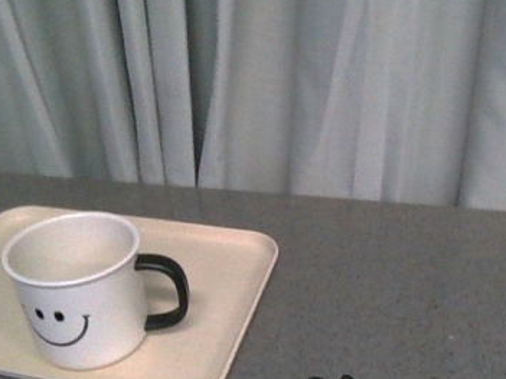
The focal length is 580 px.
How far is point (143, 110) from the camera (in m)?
0.639
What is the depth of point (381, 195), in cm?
65.3
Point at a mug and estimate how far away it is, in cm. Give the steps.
Location: (75, 264)
Opposite edges: (71, 214), (128, 354)
Apparent size = √((128 − 71)² + (354 − 214)²) = 151 px
Physical size ≈ 11.7 cm
Depth = focal length × physical size ÷ apparent size = 580 × 11.7 ÷ 151 = 44.9 cm
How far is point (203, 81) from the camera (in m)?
0.623
